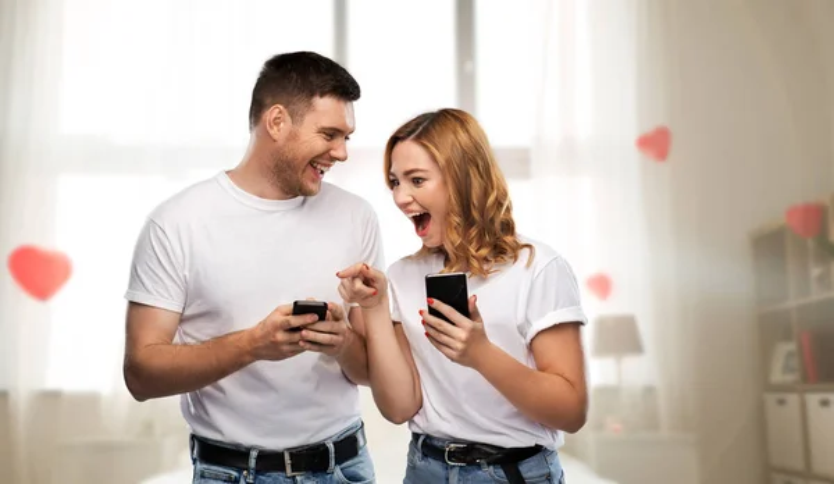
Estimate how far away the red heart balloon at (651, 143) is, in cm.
346.9
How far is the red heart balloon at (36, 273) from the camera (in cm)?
326.6
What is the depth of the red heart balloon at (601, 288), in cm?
334.0
